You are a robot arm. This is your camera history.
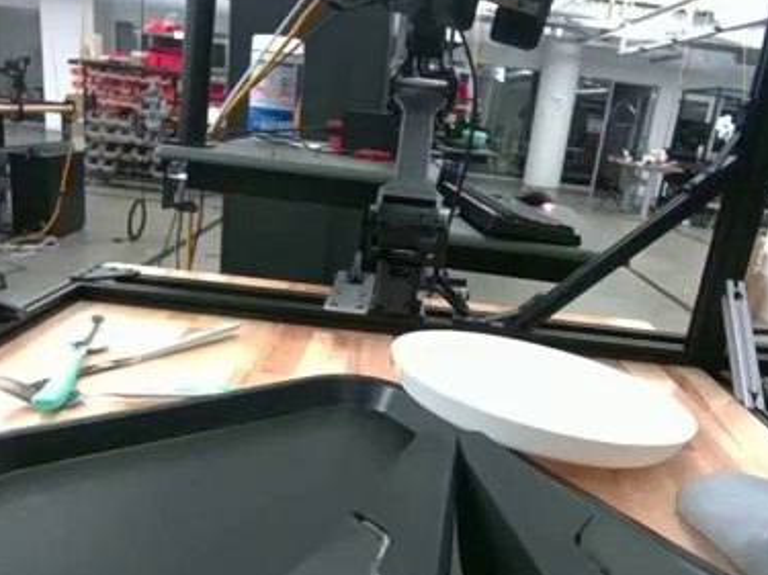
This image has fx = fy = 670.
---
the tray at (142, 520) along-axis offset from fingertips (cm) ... 24.1
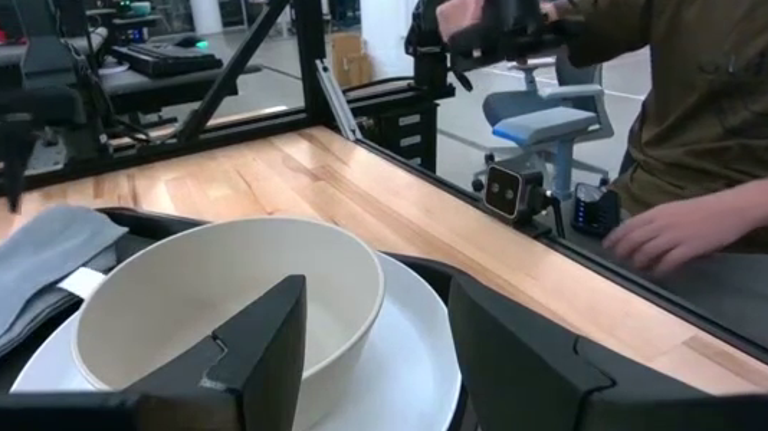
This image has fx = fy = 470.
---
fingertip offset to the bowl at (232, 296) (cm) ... left: 8.5, then down: 11.4, then forward: 19.6
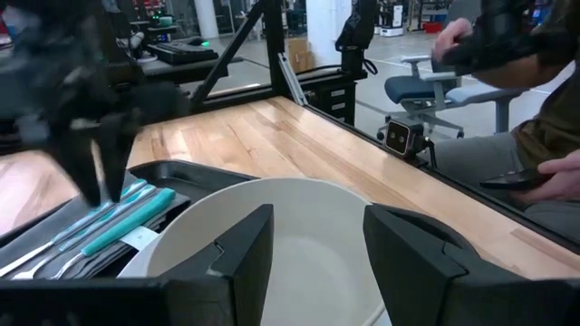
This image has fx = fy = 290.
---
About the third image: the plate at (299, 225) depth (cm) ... 30.5
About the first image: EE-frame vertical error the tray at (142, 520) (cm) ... down: 18.2
